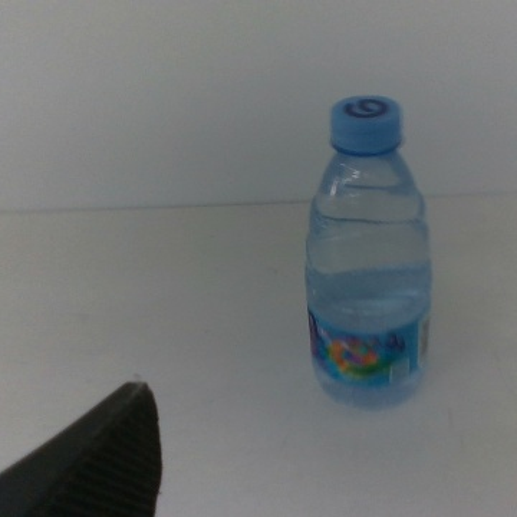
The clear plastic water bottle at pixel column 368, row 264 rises 167 millimeters from the table.
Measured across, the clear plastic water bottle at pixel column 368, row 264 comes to 62 millimeters.
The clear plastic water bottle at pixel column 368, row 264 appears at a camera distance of 312 millimeters.
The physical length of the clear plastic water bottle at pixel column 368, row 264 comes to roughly 168 millimeters.
